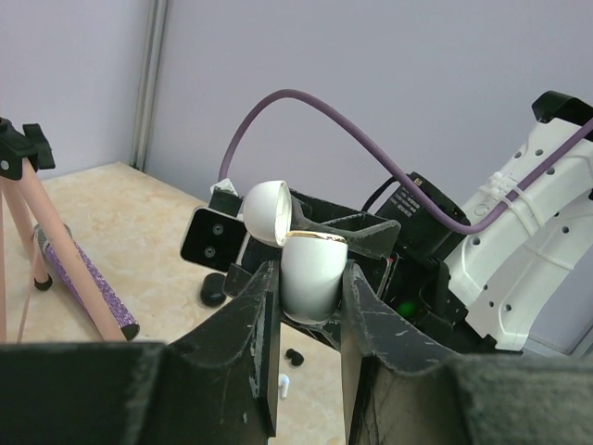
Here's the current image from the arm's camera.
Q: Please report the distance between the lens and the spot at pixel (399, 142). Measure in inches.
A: around 29.1in
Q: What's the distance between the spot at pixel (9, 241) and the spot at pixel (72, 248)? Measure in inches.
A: around 15.6in
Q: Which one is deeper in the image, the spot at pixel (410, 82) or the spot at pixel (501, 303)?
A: the spot at pixel (410, 82)
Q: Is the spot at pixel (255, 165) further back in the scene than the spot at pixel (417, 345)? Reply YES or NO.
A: YES
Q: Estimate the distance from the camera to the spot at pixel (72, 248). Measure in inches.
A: around 11.3in
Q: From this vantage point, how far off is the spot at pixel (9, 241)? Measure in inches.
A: around 23.2in
